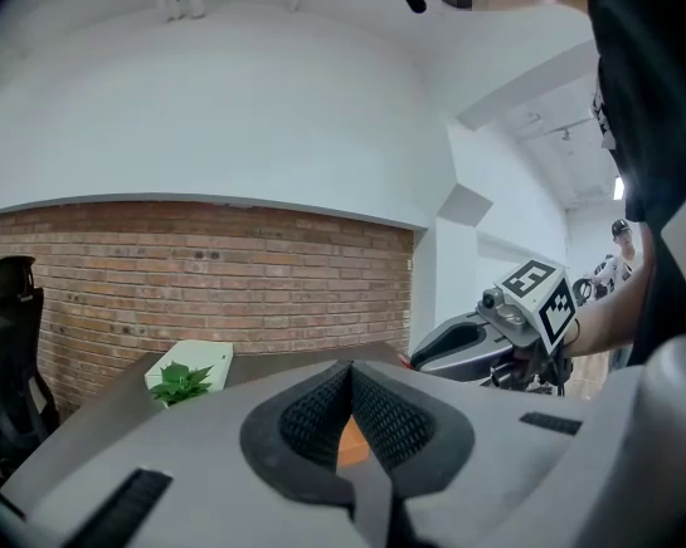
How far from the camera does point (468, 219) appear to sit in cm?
106.7

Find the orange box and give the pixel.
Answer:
(351,440)

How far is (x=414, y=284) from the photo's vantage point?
45.29 inches

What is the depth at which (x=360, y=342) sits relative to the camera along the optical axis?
103.6 cm

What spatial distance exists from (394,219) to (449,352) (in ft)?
2.85

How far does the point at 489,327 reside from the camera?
0.616ft

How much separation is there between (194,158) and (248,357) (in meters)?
0.89

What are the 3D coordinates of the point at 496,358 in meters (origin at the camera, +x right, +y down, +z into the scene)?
(0.159, 0.090, 0.155)

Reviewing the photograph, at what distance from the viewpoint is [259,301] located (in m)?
0.84

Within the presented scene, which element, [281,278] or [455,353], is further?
[281,278]

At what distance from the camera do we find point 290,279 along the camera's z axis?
2.931ft

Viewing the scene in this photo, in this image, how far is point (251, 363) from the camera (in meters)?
0.73

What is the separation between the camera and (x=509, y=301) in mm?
177

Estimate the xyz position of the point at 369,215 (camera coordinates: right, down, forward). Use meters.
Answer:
(0.128, -0.286, 0.896)

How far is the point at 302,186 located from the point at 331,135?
0.33 metres

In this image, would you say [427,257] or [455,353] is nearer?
[455,353]

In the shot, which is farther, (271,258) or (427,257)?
(427,257)

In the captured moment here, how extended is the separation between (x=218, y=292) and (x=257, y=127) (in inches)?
29.93
